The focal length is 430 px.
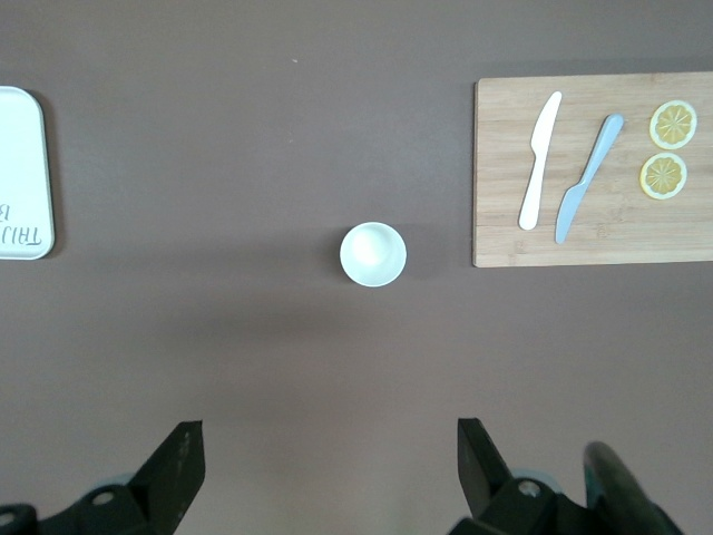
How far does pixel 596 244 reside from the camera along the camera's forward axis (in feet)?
1.856

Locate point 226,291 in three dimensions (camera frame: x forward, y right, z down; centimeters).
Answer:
(59.2, -18.1, 3.0)

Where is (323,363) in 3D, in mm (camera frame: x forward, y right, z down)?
(609, -50, 133)

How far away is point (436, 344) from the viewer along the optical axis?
60.4cm

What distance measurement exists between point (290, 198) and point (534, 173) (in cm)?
31.6

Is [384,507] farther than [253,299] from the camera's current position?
Yes

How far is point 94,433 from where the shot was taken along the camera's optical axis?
62.8 cm

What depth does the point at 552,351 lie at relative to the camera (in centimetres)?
60.5

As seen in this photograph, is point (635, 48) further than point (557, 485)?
No

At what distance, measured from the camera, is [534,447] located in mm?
630

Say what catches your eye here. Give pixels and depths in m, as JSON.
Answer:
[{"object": "board", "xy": [507, 167], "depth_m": 0.548}]

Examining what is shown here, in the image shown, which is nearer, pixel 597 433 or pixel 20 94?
pixel 20 94

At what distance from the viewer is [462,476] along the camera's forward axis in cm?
14.3

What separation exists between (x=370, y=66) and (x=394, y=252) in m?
0.238

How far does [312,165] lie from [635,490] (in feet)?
1.690

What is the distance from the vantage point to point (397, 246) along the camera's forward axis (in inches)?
20.57

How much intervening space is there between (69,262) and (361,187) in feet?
1.352

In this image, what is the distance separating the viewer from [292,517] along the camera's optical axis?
651mm
